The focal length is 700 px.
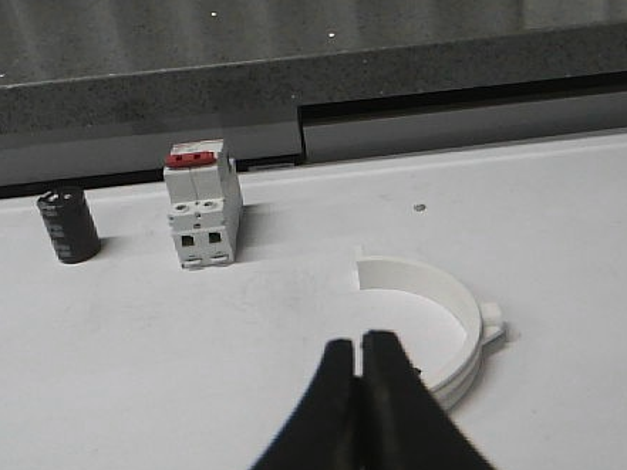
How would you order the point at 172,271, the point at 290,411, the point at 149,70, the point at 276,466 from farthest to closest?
the point at 149,70 → the point at 172,271 → the point at 290,411 → the point at 276,466

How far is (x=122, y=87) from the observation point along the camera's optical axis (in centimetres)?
53.7

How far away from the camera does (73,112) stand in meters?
0.550

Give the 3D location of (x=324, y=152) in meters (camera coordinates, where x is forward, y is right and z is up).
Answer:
(0.582, 0.009, 0.069)

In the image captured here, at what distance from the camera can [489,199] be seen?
498mm

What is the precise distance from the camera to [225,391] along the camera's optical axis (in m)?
0.374

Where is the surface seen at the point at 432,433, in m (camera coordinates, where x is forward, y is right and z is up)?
(0.083, 0.014, -0.023)

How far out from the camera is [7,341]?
436mm

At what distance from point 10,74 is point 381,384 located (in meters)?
0.552

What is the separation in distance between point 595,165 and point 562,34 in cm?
10.1

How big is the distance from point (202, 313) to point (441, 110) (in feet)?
0.856

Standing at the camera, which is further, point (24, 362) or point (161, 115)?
point (161, 115)

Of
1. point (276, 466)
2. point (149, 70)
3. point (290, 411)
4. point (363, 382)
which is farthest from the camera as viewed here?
point (149, 70)

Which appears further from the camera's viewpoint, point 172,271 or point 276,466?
point 172,271

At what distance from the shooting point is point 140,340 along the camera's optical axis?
0.419m

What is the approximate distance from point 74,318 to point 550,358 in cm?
28.2

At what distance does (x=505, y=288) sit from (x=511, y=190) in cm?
11.8

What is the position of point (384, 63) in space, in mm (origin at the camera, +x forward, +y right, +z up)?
(523, 54, 130)

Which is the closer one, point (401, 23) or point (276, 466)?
point (276, 466)

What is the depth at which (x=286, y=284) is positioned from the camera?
1.463 ft

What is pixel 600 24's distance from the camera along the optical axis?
0.503 m

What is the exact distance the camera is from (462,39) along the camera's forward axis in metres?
0.514

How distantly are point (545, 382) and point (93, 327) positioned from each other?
0.263 m
